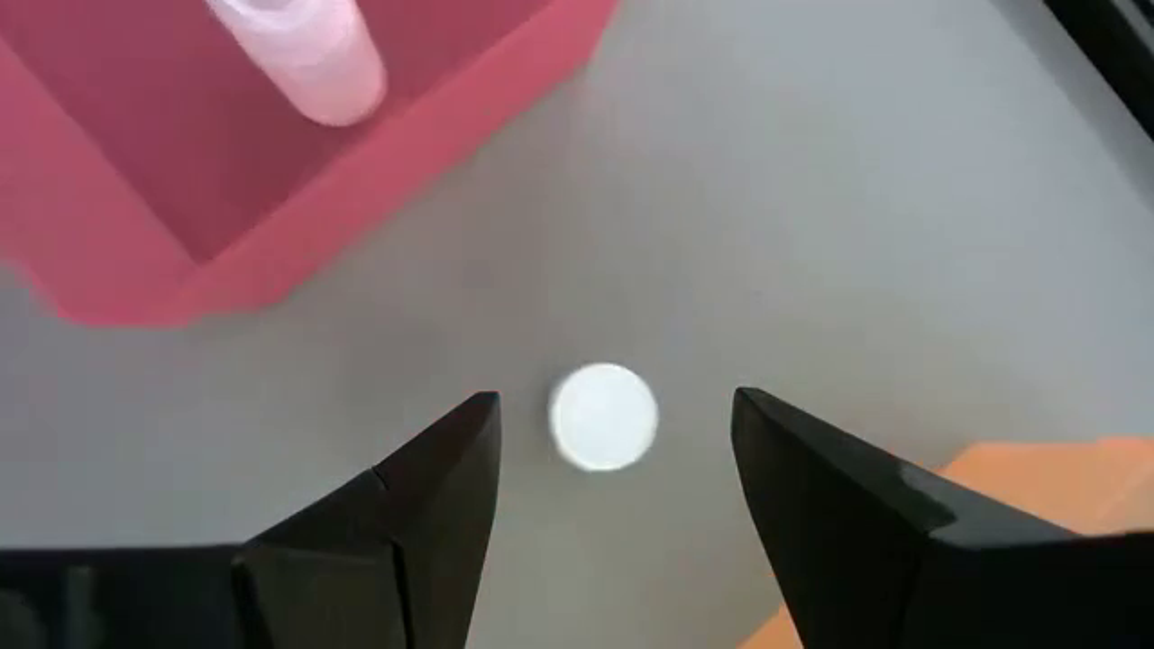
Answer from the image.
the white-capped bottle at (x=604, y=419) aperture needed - 4 centimetres
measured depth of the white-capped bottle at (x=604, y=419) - 20 centimetres
